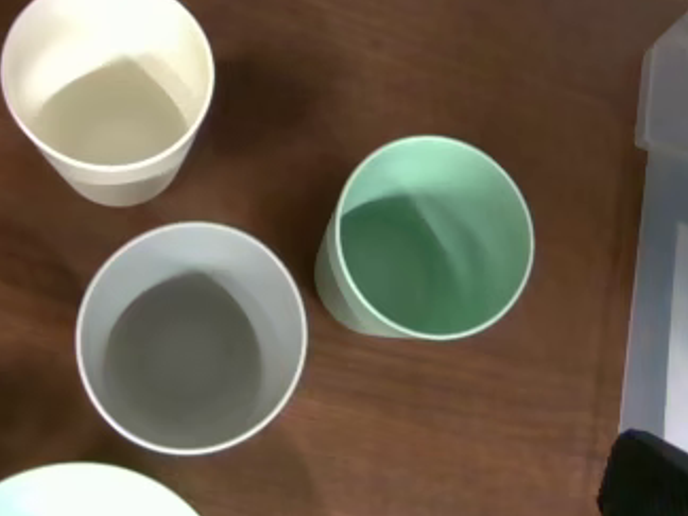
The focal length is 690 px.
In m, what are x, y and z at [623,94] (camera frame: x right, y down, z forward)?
(0.157, -0.093, 0.401)

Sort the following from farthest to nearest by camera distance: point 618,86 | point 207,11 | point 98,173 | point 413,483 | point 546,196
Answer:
point 618,86 → point 546,196 → point 207,11 → point 413,483 → point 98,173

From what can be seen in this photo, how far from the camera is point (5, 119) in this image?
1.021 feet

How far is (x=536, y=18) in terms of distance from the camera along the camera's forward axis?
39.9 cm

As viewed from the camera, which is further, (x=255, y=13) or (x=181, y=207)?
(x=255, y=13)

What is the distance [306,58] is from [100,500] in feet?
0.762

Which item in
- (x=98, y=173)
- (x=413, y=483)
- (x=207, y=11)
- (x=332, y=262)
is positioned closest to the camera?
(x=98, y=173)

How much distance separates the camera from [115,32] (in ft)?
0.888

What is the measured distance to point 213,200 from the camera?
1.076 feet

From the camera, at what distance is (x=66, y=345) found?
29.6 cm

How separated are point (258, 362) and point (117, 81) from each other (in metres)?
0.142

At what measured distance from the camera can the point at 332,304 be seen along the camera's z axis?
306mm

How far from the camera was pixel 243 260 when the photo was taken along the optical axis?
9.89 inches

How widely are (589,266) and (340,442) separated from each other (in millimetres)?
159

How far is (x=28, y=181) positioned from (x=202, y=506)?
6.55 inches

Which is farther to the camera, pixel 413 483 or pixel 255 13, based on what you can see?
pixel 255 13

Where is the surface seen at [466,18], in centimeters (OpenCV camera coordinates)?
(6.7, -13.4, 38.7)

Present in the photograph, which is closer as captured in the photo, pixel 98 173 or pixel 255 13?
pixel 98 173

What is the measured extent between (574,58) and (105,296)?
29.6 centimetres

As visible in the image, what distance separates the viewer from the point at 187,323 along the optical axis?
310 millimetres

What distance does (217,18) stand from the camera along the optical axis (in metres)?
0.351

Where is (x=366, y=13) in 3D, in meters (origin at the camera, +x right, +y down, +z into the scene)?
(0.011, -0.133, 0.372)

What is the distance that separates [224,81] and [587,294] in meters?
0.214
